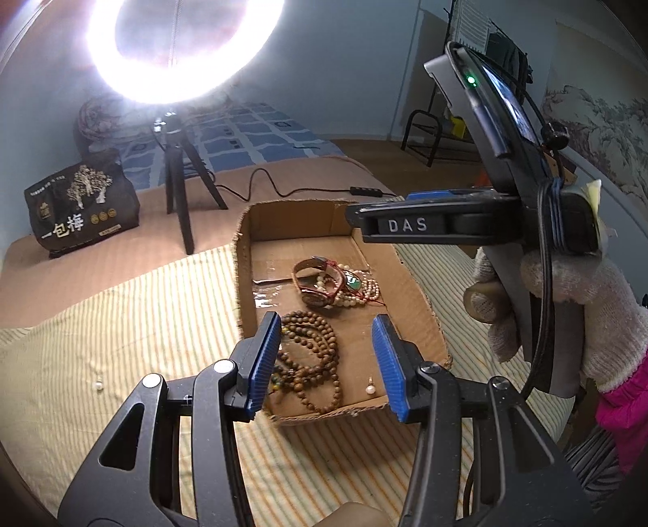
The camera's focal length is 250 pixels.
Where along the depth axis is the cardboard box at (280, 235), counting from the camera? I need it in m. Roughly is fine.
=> approx. 0.35 metres
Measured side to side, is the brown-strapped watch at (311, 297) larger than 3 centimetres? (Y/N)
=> Y
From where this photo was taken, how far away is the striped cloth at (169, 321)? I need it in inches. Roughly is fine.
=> approx. 10 inches
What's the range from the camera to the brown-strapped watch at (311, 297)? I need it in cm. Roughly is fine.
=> approx. 27 centimetres
